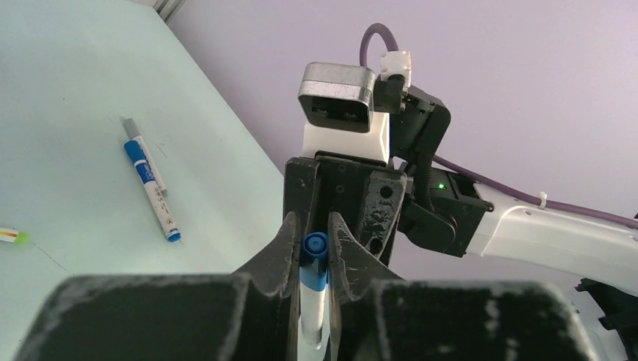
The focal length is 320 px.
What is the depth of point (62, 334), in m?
0.031
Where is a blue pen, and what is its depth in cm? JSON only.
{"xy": [132, 146], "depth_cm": 41.3}
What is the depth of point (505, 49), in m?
0.562
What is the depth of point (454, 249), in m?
0.288
